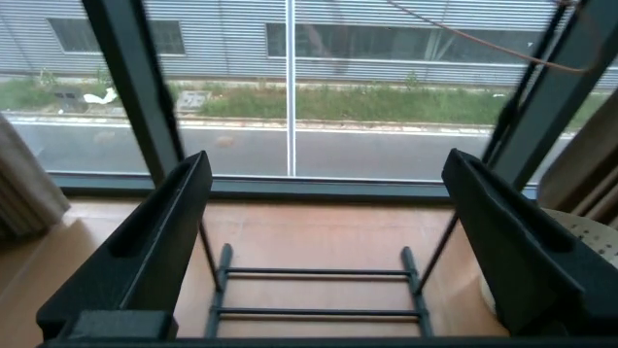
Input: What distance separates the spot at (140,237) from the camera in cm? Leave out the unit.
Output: 15.1
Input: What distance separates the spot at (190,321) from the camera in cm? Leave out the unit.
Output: 83.4
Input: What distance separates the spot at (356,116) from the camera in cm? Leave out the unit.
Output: 125.3
